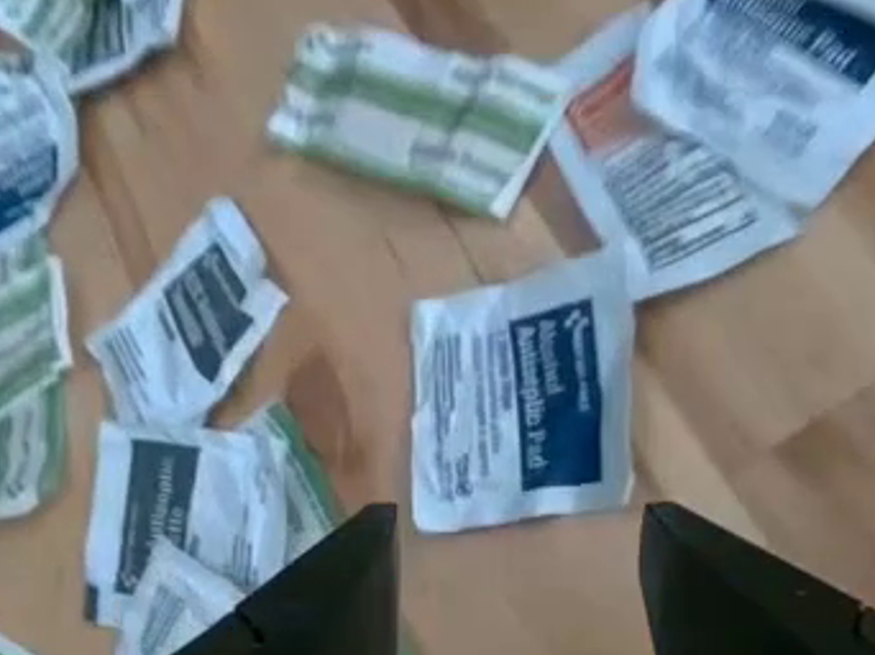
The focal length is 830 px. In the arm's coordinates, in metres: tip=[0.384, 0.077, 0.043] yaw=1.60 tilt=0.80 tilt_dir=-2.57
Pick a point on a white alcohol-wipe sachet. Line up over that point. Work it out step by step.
White alcohol-wipe sachet: at (520, 341)
Spot straight below the gripper: (638, 563)
Error right in the image ≈ -0.020 m
Error up in the image ≈ 0.045 m
Image right, in the arm's axes = (cos(yaw), sin(yaw)) = (cos(1.60), sin(1.60)) = (-0.029, 1.000)
Image up, in the arm's axes = (-sin(yaw), cos(yaw)) = (-1.000, -0.029)
Move = error right × image right + error up × image up = -0.020 × (-0.029, 1.000) + 0.045 × (-1.000, -0.029) = (-0.044, -0.021) m
New position = tip + move = (0.384, 0.077) + (-0.044, -0.021) = (0.340, 0.056) m
Distance to move = √((-0.044)² + (-0.021)²) = 0.049 m
Lined up to begin with (within 0.02 m)? 0.049 ≥ 0.02, so no
